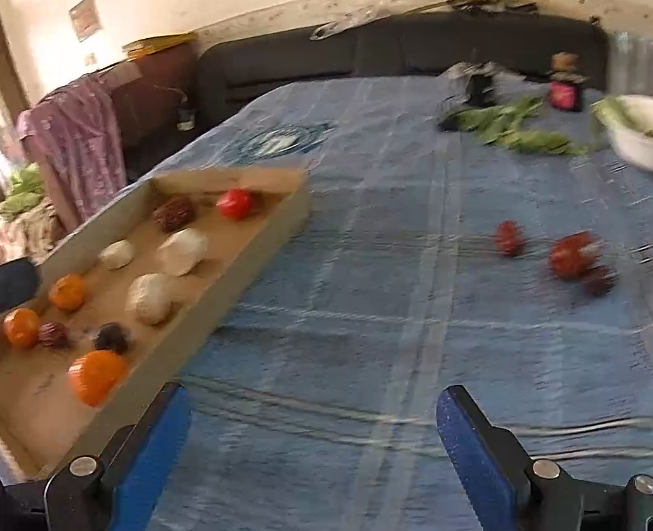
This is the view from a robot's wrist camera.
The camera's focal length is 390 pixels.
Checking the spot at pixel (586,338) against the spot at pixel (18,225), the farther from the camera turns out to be the spot at pixel (18,225).
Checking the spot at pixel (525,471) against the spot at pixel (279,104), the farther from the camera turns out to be the spot at pixel (279,104).
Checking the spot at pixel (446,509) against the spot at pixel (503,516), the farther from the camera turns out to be the spot at pixel (446,509).
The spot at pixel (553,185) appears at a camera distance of 31.5 centimeters.
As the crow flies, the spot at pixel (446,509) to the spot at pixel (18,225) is 241.9 centimeters.
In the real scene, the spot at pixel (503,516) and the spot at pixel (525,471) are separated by 1.1 centimeters, point to point.
